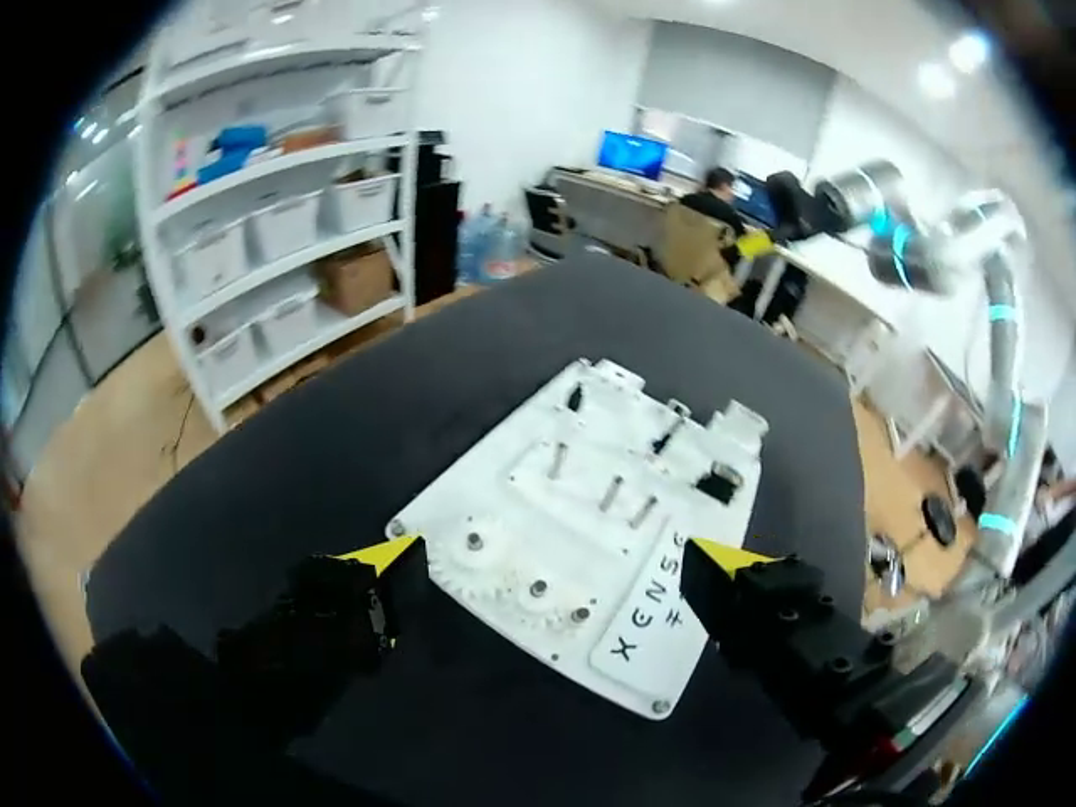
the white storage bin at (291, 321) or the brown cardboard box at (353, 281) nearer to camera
the white storage bin
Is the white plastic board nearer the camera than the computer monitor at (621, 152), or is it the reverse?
the white plastic board
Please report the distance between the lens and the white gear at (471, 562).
203 mm
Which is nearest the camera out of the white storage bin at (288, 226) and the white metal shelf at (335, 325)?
the white storage bin
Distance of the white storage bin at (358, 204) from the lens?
1082 mm
